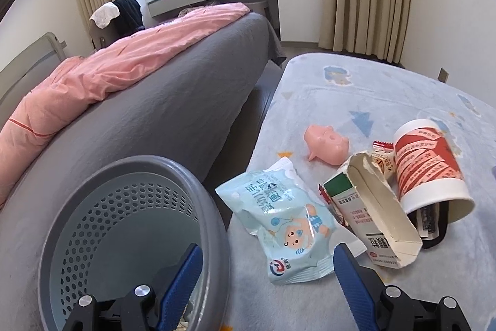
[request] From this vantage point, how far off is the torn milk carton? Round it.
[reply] 5 in
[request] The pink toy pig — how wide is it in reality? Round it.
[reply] 2 in
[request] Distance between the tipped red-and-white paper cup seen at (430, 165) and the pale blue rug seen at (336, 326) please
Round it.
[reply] 5 in
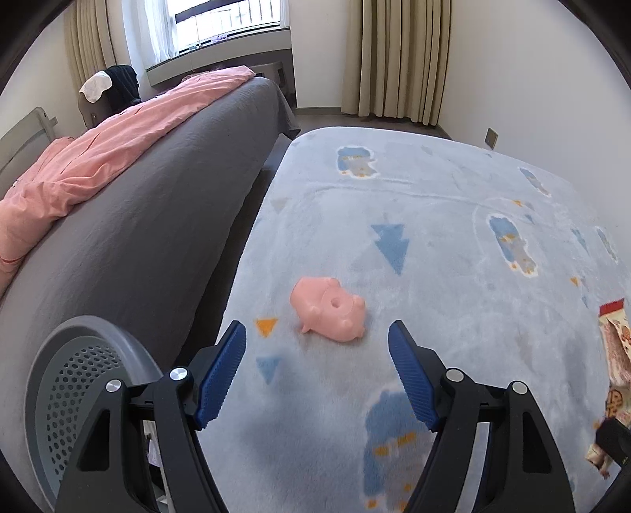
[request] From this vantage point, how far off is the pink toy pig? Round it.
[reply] 5 in
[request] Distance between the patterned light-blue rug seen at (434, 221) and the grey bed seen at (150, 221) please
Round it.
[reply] 15 in
